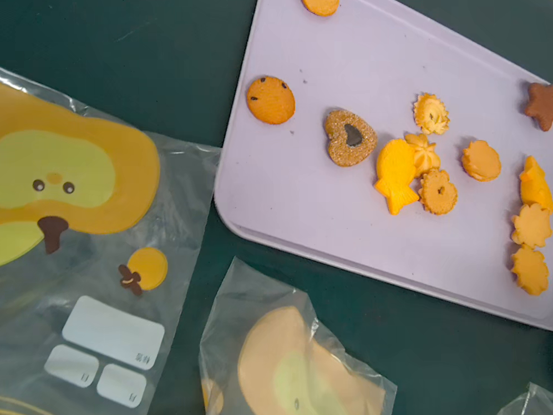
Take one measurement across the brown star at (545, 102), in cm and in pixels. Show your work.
Real size ≈ 4.8 cm
Endpoints: (541, 128), (549, 85)
Size in the image = √((549 − 541)² + (128 − 85)²) = 44 px
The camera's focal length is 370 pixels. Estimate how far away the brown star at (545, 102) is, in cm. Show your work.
Depth = focal length × real size / size in the image = 370 × 4.8 / 44 = 40.4 cm
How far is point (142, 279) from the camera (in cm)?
25.6
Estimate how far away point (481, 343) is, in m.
0.34
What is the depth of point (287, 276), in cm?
29.4
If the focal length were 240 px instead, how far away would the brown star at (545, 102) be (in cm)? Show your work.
Depth = focal length × real size / size in the image = 240 × 4.8 / 44 = 26.2 cm
